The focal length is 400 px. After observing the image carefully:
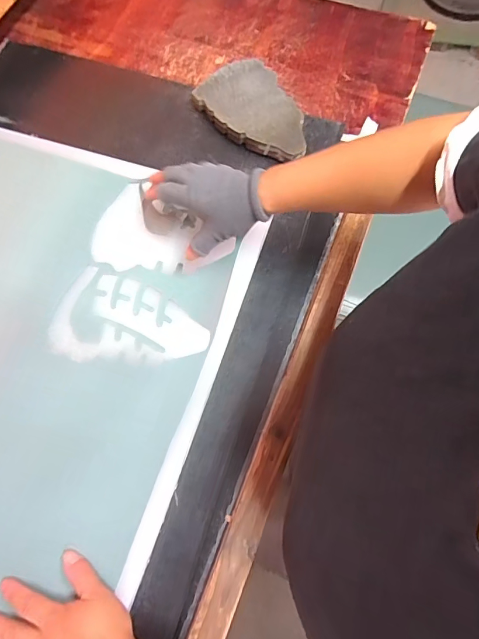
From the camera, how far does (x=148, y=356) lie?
46.0 cm

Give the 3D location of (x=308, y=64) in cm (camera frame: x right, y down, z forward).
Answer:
(11.0, -40.4, 63.4)

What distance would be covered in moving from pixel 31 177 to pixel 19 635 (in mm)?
532

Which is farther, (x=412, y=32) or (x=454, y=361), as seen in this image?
(x=412, y=32)

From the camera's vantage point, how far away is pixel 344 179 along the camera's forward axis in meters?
0.39

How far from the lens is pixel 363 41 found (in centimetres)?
63.3

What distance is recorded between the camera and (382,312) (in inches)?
10.11

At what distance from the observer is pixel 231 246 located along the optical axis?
467 millimetres

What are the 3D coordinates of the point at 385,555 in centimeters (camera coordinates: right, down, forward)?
(6.8, 10.9, 18.5)

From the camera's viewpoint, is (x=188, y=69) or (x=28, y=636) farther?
(x=188, y=69)

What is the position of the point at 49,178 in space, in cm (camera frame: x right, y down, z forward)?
(-26.4, -19.7, 55.7)

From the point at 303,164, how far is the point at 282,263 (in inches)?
5.74

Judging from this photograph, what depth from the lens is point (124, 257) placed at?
49.8cm

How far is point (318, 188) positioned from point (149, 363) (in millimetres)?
264

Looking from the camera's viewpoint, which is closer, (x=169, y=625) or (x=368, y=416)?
(x=368, y=416)

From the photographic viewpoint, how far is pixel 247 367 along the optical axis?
0.49m

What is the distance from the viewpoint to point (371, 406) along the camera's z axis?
0.23 m

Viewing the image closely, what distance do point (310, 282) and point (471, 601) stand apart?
1.300 feet

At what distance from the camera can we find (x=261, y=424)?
0.46 metres

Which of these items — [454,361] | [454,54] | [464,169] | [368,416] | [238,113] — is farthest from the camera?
[454,54]

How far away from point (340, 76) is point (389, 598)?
26.65 inches

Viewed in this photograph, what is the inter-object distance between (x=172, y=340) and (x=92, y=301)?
0.11m

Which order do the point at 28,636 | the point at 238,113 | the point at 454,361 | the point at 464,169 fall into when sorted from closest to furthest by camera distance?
the point at 454,361 < the point at 464,169 < the point at 28,636 < the point at 238,113
